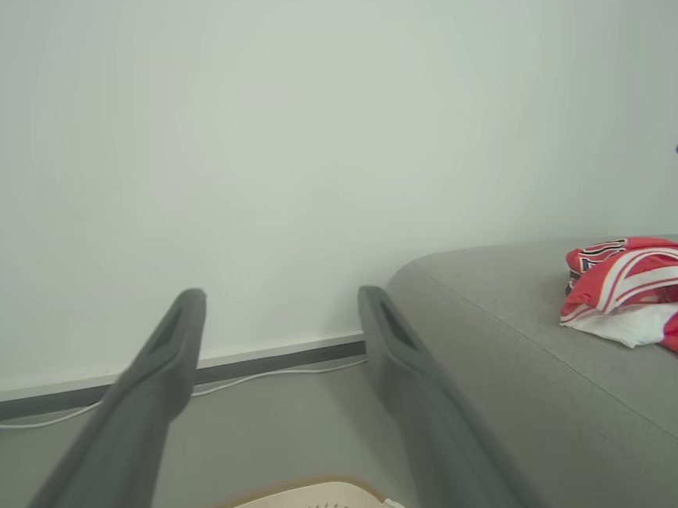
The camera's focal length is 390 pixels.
Question: What's the range from the camera to the point at (x=157, y=185)? Answer in a sentence.
Answer: It's about 0.575 meters away.

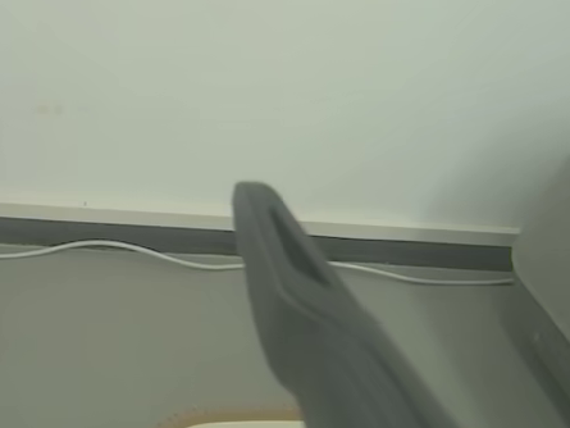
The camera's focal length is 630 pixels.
Question: What's the range from the camera to the point at (x=178, y=113)? Answer in a sentence.
Answer: It's about 0.736 meters away.

